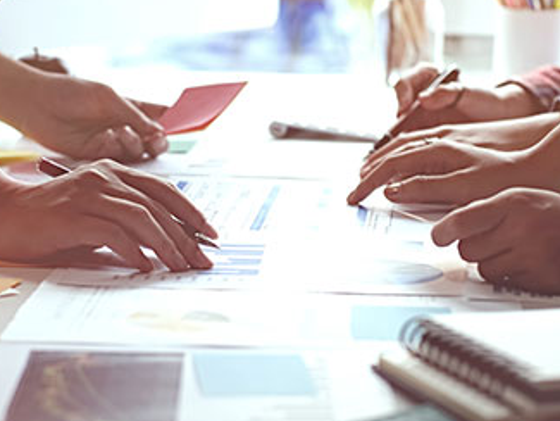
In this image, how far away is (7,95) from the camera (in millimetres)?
1378

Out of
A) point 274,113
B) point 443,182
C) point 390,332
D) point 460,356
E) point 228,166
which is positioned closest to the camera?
point 460,356

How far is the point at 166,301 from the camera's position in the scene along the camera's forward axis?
84cm

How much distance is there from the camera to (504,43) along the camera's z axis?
1.91 metres

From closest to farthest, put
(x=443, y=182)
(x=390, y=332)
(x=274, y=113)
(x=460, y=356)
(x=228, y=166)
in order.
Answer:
1. (x=460, y=356)
2. (x=390, y=332)
3. (x=443, y=182)
4. (x=228, y=166)
5. (x=274, y=113)

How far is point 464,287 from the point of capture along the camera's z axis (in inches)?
35.1

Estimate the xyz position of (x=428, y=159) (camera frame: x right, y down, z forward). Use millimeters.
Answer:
(138, -47, 1176)

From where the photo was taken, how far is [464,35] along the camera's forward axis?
2201 mm

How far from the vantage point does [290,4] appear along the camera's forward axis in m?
4.65

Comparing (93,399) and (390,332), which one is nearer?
(93,399)

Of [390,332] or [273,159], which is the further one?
[273,159]

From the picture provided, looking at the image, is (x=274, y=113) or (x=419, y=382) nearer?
(x=419, y=382)

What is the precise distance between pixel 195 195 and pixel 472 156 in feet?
0.86

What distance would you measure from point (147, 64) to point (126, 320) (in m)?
4.06

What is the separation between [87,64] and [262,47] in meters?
2.44

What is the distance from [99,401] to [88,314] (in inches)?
6.2

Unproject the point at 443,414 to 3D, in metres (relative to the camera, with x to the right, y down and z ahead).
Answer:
(0.08, 0.10, 0.63)

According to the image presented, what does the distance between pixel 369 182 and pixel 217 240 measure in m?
0.21

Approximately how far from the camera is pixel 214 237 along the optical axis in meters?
0.98

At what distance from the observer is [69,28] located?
1.57 meters

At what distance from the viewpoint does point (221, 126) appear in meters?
1.60

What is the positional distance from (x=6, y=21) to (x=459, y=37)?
962 millimetres

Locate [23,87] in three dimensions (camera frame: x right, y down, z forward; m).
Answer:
(-0.28, -0.13, 1.38)
